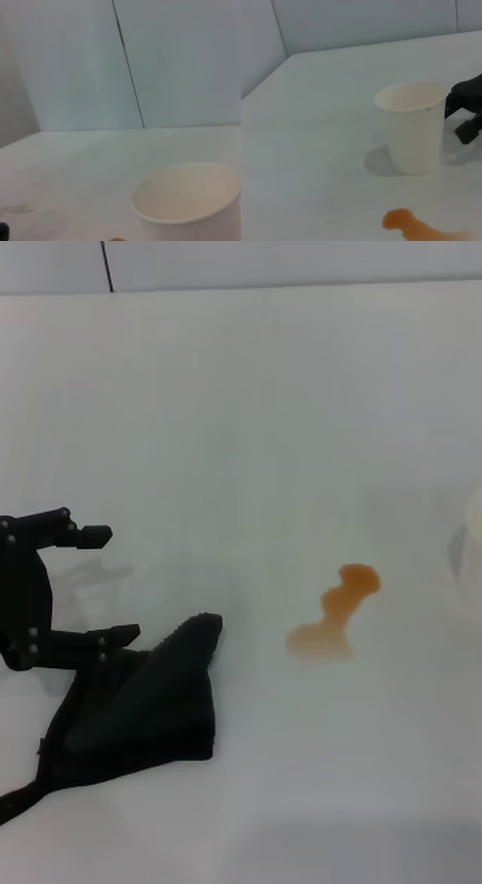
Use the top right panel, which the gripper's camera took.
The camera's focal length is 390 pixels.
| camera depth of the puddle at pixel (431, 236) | 13 inches |
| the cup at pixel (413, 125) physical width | 2 inches |
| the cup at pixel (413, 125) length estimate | 4 inches |
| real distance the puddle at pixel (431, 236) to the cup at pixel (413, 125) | 4 inches |
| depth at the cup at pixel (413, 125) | 15 inches |
